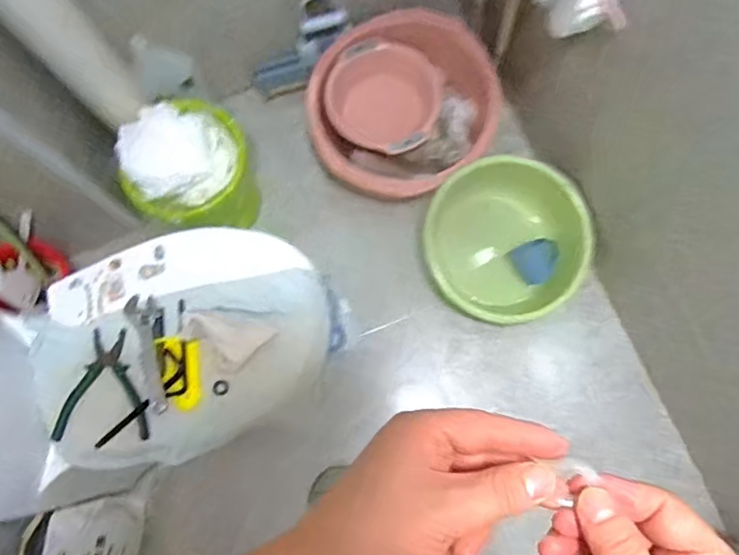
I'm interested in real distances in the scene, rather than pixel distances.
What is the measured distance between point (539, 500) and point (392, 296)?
1007 mm

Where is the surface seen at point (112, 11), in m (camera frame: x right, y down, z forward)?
(-0.487, -0.504, 1.068)

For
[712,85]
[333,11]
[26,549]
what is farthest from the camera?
[333,11]

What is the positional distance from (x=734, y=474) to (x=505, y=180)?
2.280 ft

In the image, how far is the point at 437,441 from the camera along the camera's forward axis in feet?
0.92

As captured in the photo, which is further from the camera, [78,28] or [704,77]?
[78,28]

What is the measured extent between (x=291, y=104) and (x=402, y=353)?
649 mm

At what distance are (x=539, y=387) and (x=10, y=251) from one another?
1.17 metres

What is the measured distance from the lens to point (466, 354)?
124.6 cm

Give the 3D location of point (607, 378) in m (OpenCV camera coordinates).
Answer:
(0.511, 0.217, 1.211)

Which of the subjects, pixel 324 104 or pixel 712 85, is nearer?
pixel 712 85

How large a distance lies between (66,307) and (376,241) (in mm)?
643

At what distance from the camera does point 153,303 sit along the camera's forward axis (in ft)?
2.94

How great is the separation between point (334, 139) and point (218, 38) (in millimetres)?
331

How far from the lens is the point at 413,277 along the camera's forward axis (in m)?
1.26

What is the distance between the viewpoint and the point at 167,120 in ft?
3.79

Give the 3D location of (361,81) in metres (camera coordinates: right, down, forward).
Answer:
(-0.018, -0.447, 1.284)

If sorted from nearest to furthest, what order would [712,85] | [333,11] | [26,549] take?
[712,85] < [26,549] < [333,11]

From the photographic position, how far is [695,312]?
1.01 metres

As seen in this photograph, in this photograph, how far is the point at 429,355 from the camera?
1253 mm

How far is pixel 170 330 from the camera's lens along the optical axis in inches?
34.76

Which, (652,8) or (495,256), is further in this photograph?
(495,256)

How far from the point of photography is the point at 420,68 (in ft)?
4.23
